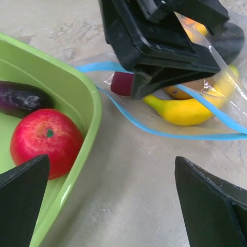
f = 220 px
need to line the fingers up with the yellow banana at column 189, row 110, which way, left or right?
right
Along the gripper's pointing direction, would the yellow banana at column 189, row 110 lie beyond a 56mm advance? True or false?
true
